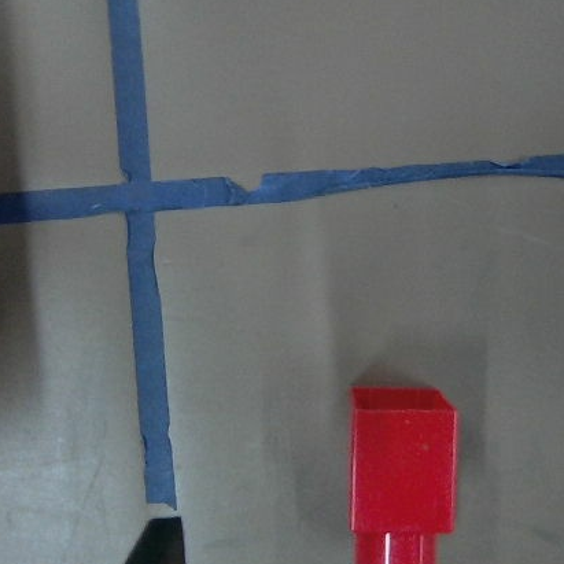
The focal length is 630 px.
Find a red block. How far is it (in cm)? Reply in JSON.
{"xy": [402, 450], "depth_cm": 18.5}
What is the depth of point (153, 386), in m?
0.215
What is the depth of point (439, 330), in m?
0.215
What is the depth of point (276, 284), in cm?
21.3
